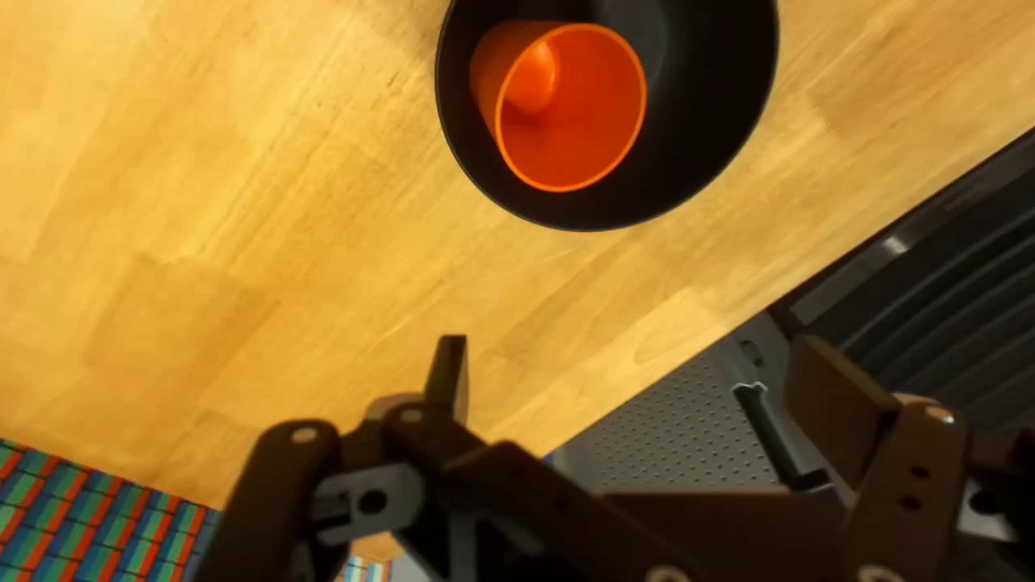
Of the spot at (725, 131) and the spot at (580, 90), the spot at (580, 90) is lower.
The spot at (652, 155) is 1.4 inches above the table.
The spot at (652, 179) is 2.1 inches above the table.
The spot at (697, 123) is 1.7 inches above the table.
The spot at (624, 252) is 0.0 inches above the table.
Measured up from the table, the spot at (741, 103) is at 2.5 inches.
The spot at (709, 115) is 1.9 inches above the table.
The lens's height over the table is 14.0 inches.
